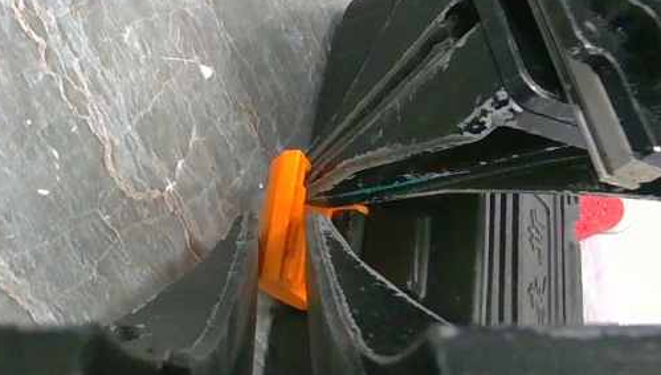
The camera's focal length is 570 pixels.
Depth to pixel (200, 231), please. (in centimeters)
Answer: approx. 17.1 cm
Depth to pixel (358, 56), please. (in centimeters)
Answer: approx. 22.0 cm
Depth to pixel (69, 92), please. (in centimeters)
Answer: approx. 13.8 cm
